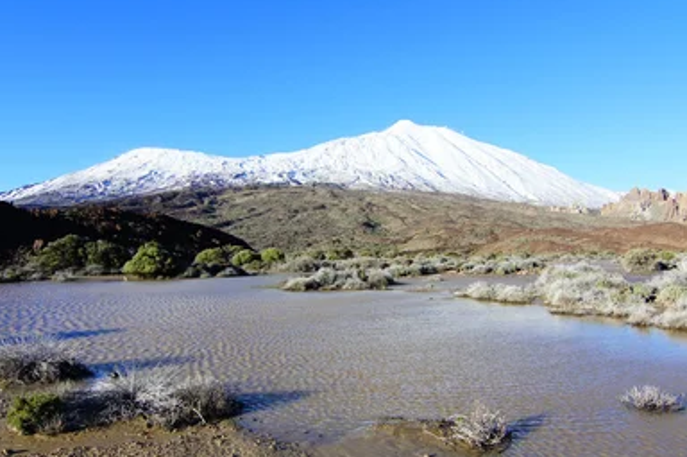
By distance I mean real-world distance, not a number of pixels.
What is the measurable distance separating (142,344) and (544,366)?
306 inches

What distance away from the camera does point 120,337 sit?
39.0ft

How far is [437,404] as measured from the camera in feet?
23.4

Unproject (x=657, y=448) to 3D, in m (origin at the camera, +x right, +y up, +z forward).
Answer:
(3.27, -2.30, 5.51)

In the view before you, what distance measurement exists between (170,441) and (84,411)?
1.46 meters

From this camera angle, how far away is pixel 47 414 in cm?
618

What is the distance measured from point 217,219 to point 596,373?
72.5 m

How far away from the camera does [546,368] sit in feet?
29.3

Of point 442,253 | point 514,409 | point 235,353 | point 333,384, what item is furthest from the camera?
point 442,253

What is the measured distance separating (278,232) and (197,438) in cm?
6557

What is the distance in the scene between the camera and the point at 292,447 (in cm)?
569

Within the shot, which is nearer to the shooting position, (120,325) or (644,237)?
(120,325)

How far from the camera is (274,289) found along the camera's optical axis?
2338 cm

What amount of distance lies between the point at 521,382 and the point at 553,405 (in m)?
1.13

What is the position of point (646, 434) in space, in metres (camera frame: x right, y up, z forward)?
(3.38, -2.30, 5.91)

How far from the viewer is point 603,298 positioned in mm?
16180

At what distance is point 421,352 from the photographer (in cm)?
1043

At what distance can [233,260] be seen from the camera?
120 ft

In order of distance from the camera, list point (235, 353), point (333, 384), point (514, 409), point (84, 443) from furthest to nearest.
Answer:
point (235, 353), point (333, 384), point (514, 409), point (84, 443)

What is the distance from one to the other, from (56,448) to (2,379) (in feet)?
10.9

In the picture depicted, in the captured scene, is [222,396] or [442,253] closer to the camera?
[222,396]

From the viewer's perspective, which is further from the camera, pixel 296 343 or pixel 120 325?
pixel 120 325

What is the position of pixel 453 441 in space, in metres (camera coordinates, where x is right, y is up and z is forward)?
(1.19, -2.30, 5.75)
